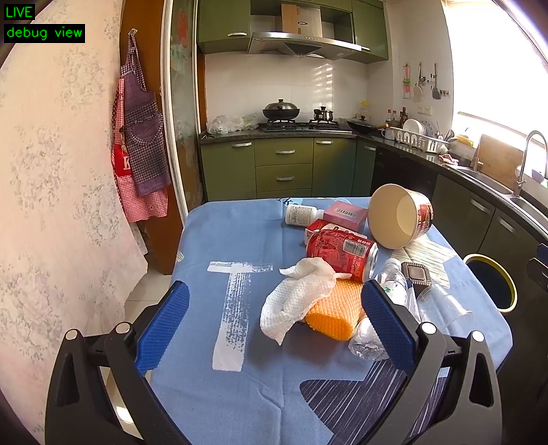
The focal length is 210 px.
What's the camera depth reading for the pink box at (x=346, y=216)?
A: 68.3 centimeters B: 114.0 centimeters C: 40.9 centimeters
C
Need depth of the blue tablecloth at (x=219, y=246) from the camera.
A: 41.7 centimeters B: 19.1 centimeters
A
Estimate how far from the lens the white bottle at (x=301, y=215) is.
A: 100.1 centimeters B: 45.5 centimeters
B
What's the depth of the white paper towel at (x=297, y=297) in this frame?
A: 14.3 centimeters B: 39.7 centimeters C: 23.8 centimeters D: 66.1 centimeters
C
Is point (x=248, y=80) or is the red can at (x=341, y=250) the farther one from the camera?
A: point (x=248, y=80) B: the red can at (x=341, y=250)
A
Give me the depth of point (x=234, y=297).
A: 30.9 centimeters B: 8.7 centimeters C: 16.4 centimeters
A
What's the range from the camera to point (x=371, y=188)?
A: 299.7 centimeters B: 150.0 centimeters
B
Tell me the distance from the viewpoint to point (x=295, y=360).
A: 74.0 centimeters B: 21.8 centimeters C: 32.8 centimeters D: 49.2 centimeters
B
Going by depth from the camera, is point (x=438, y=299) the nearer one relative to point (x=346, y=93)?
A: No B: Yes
B
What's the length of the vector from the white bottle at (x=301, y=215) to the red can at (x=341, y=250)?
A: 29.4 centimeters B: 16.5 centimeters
B
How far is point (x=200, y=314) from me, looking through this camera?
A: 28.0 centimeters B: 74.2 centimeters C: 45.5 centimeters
A
